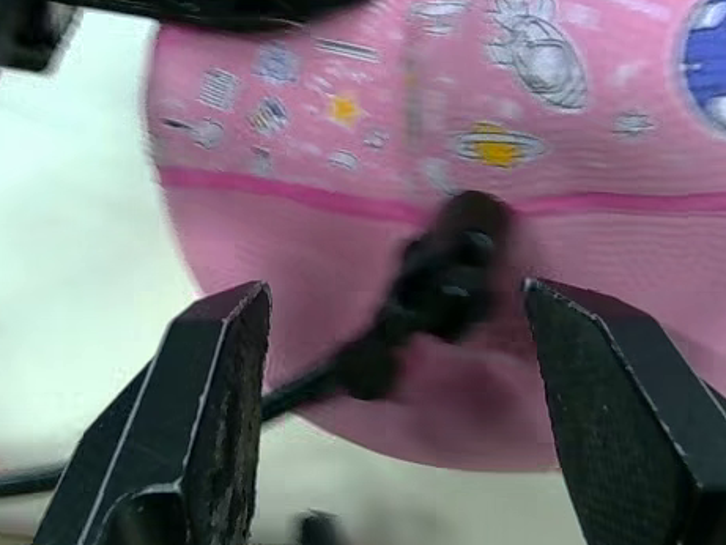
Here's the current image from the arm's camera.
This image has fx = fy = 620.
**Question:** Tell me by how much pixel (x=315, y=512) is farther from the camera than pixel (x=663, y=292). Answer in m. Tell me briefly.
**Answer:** Pixel (x=315, y=512) is farther by 0.082m.

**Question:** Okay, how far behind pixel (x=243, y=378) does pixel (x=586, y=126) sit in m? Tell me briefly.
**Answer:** 0.025m more distance.

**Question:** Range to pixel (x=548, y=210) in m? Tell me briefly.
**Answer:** That's 0.114m.

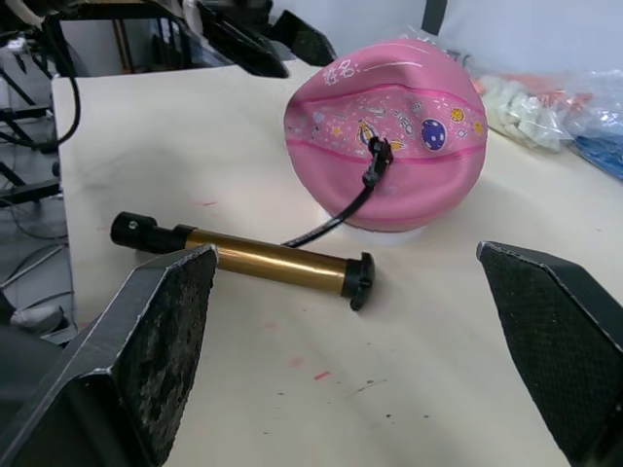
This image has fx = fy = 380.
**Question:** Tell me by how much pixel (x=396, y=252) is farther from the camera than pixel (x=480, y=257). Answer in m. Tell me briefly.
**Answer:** Pixel (x=396, y=252) is farther by 0.246m.

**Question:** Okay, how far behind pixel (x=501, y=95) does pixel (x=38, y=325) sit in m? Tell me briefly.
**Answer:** 0.426m more distance.

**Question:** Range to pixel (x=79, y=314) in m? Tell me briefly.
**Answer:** That's 0.271m.

